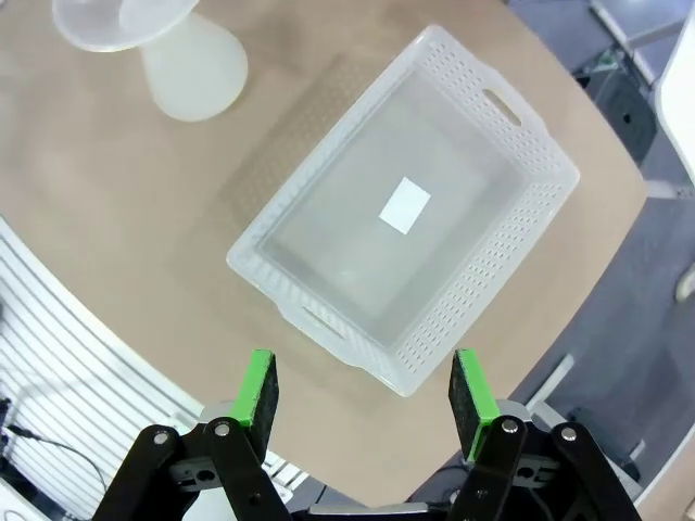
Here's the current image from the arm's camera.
| measured distance the white label @ (404, 205) to the spot at (83, 258) | 0.365m. |
| depth of the white label @ (404, 205) | 0.415m. |
| depth at the spot at (415, 124) | 0.405m. |
